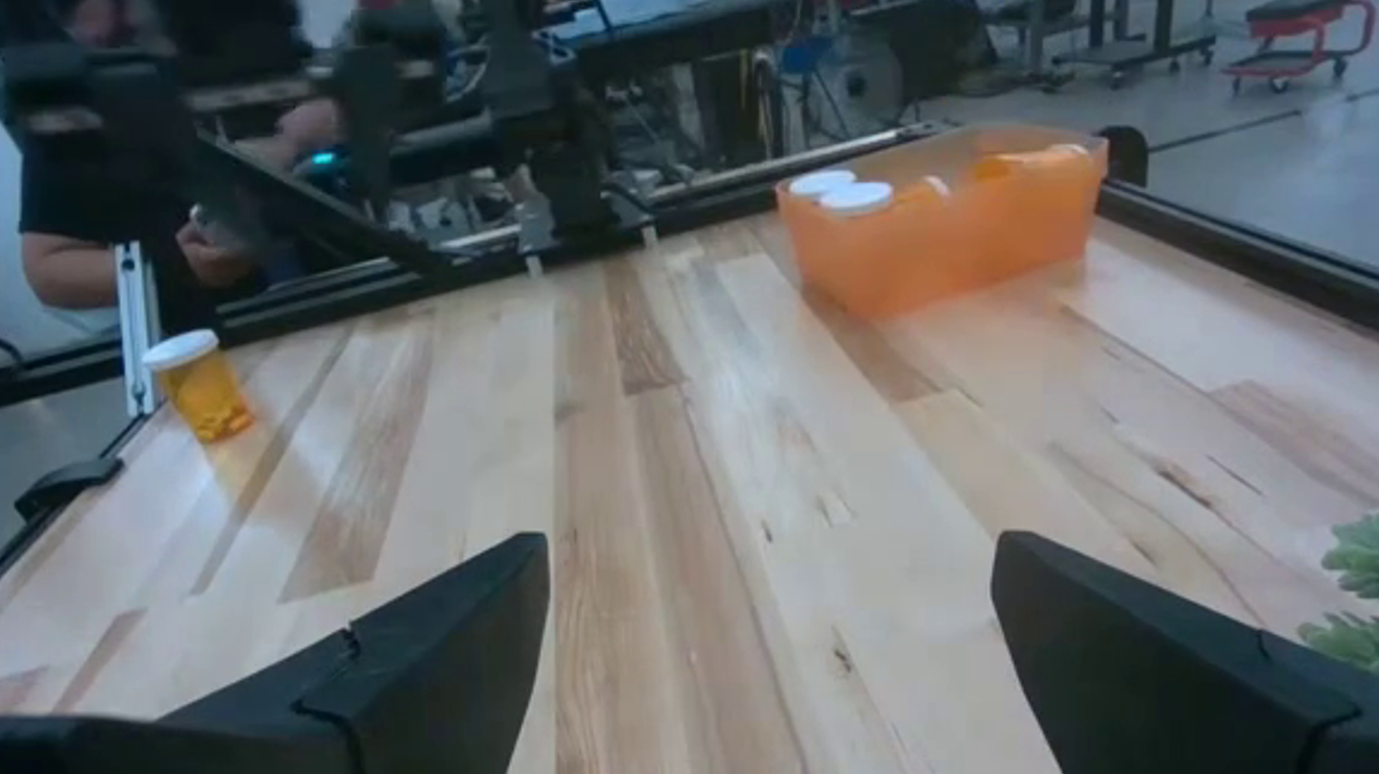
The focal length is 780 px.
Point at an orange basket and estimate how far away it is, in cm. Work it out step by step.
Pixel: (976, 217)
Edge pixels: (798, 261), (1105, 164)
Size in the image = √((1105 - 798)² + (261 - 164)²) = 322 px
Physical size ≈ 20.3 cm
Depth = focal length × physical size / size in the image = 780 × 20.3 / 322 = 49.2 cm
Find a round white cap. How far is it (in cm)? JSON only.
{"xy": [822, 181], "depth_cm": 53.1}
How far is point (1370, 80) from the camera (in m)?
3.55
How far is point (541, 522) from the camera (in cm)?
37.5
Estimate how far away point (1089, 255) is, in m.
0.51
